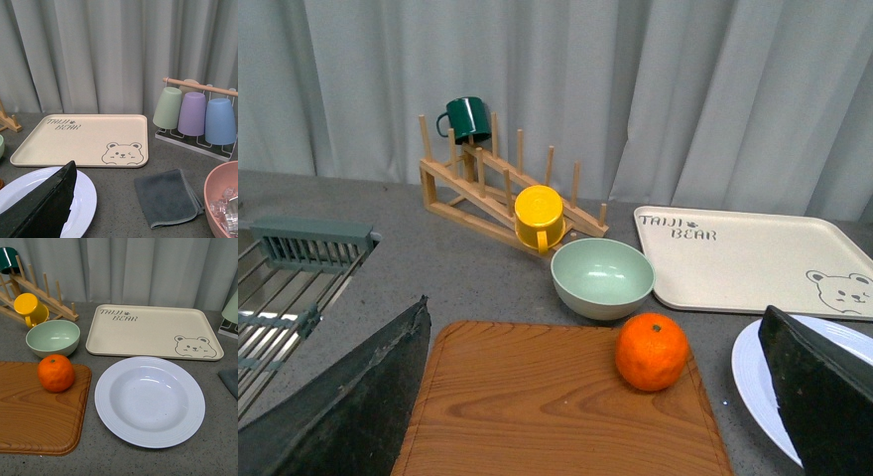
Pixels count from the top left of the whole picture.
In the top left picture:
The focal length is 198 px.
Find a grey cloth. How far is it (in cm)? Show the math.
Position in the image: (169, 197)
Edge pixels: (140, 205), (193, 192)
Size in pixels = sqrt((193 - 140)^2 + (205 - 192)^2) = 55 px
Physical size: about 12.0 cm
Depth = focal length * physical size / size in pixels = 198 * 12.0 / 55 = 43.2 cm
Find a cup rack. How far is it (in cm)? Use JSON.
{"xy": [206, 88], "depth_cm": 54.9}
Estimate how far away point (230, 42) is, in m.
0.650
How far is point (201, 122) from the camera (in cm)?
53.1
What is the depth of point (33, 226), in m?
0.066
